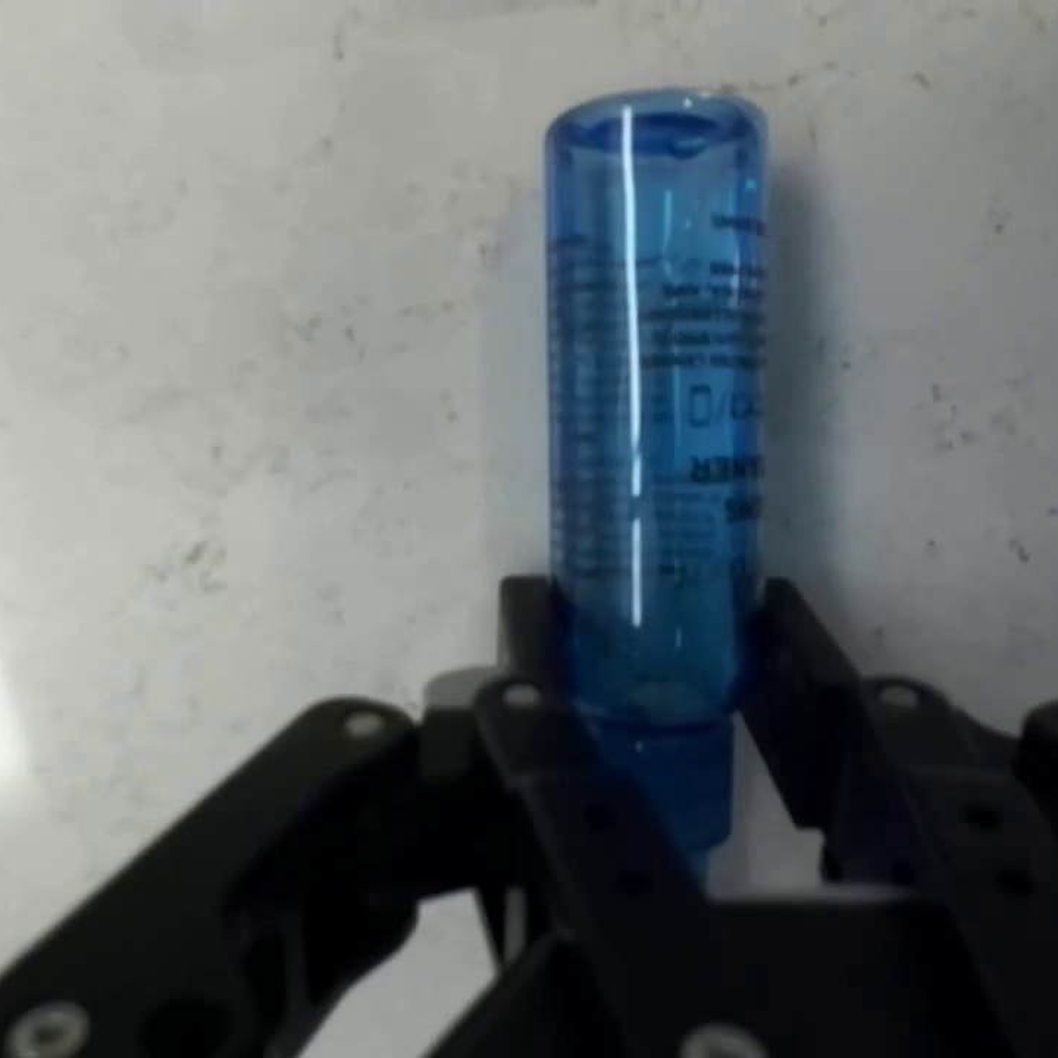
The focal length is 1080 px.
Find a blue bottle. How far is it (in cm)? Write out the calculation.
Position in the image: (657, 398)
Endpoints: (548, 481), (758, 481)
Size in the image = 758 - 548 = 210 px
Actual size ~ 2.9 cm
Distance = focal length * actual size / size in the image = 1080 * 2.9 / 210 = 14.9 cm
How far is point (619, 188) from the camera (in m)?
0.145
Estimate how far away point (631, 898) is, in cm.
8.7
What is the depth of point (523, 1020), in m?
0.083
